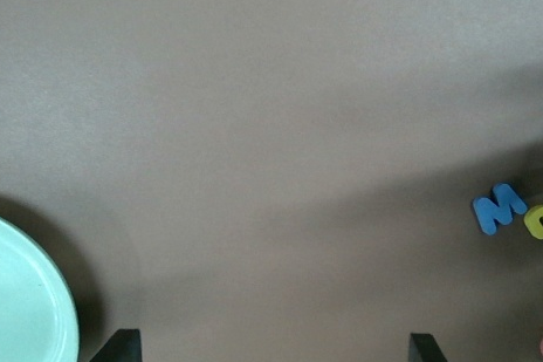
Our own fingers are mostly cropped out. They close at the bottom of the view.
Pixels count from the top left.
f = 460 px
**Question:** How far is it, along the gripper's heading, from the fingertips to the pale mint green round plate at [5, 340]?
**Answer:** 173 millimetres

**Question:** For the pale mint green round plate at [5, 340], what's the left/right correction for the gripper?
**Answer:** 218 millimetres to the left

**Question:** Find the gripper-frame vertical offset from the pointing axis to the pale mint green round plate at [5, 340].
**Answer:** 72 millimetres down

